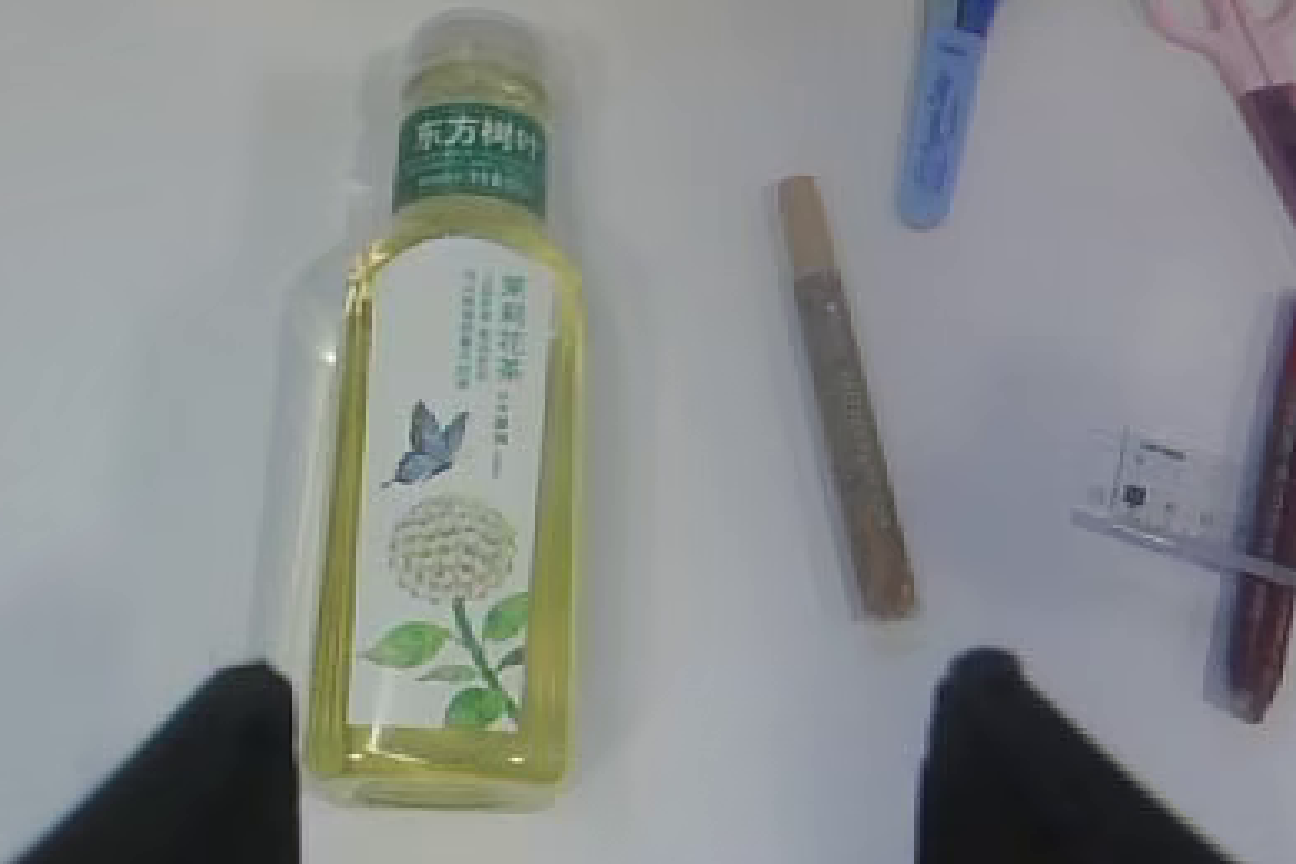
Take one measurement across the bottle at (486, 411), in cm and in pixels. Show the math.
Actual size ≈ 5.7 cm
Endpoints: (340, 404), (578, 417)
Apparent size = √((578 - 340)² + (417 - 404)²) = 238 px
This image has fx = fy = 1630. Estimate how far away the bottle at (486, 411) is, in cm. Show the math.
Distance = focal length · actual size / apparent size = 1630 · 5.7 / 238 = 39.0 cm
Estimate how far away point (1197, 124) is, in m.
0.502
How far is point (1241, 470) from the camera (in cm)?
45.6
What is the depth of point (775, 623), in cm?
42.7
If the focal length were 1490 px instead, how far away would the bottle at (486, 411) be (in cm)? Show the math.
Distance = focal length · actual size / apparent size = 1490 · 5.7 / 238 = 35.7 cm
